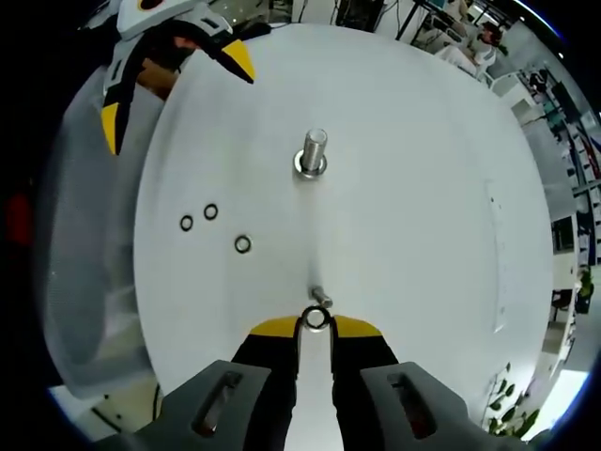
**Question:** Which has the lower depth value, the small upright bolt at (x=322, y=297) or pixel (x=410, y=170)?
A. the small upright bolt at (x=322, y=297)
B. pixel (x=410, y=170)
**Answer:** A. the small upright bolt at (x=322, y=297)

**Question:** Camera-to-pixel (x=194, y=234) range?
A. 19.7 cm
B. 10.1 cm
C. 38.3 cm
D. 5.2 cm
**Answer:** A. 19.7 cm

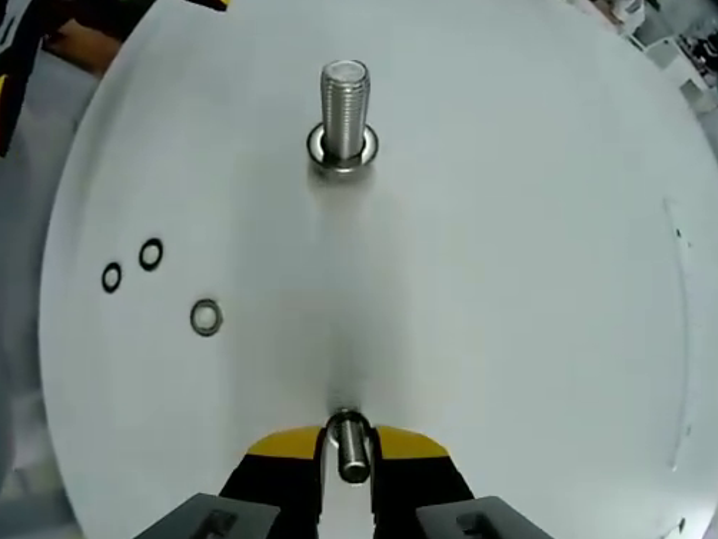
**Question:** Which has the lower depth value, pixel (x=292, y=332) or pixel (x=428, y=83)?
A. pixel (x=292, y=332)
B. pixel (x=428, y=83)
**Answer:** A. pixel (x=292, y=332)

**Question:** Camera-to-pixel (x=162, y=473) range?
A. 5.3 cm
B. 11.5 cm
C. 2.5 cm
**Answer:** B. 11.5 cm

